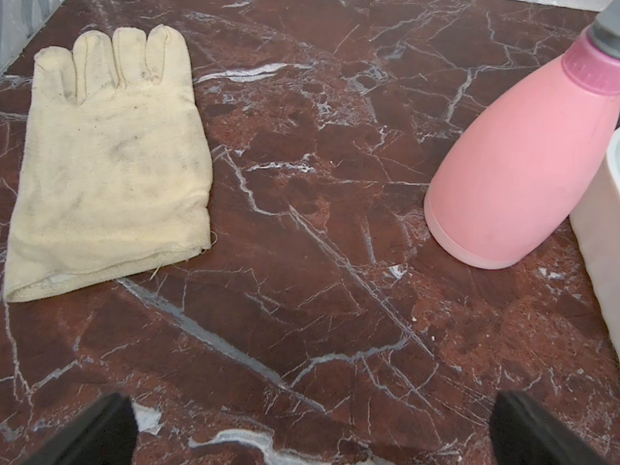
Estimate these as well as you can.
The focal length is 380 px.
Q1. Would the glove appear on the right or left if this photo were shown unmirrored?
A1. left

Q2. If you trim the photo inward from its right edge, which gets cut off first, the pink spray bottle seen at column 521, row 165 or the glove?
A2. the pink spray bottle

Q3. If this image were projected onto a see-through screen, is the pink spray bottle seen at column 521, row 165 on the right or left for viewers behind the screen?
A3. left

